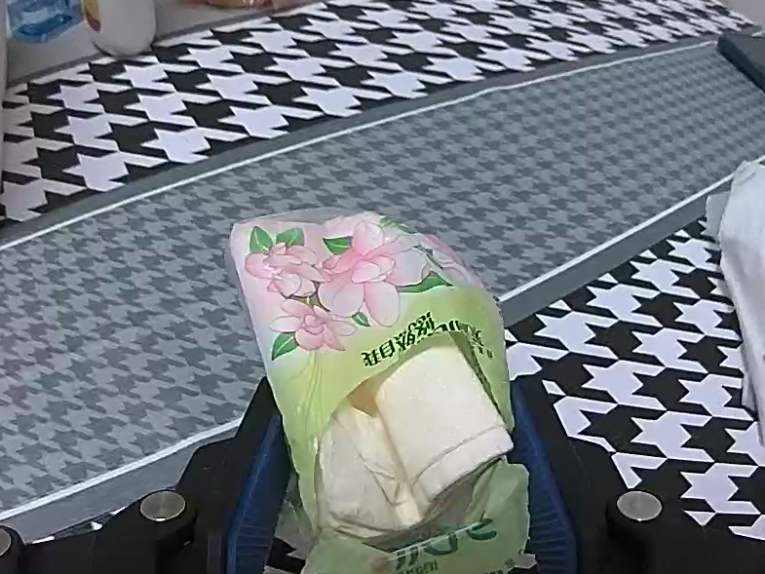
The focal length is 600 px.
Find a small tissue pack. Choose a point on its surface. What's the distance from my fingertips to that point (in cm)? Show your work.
Where the fingertips would meet: pixel (397, 392), depth ≈ 13.1 cm
Small tissue pack: pixel (380, 342), depth ≈ 11.1 cm
Forward = object depth − fingertip depth = 11.1 − 13.1 = -2.0 cm
Right of the fingertips ≈ -0.3 cm
Down from the fingertips ≈ -1.5 cm
Straight-line distance = √(forward² + right² + down²) = √((-2.0)² + (-0.3)² + (-1.5)²) = 2.5 cm
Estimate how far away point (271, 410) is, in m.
0.102
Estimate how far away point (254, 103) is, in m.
0.263
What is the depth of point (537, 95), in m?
0.290
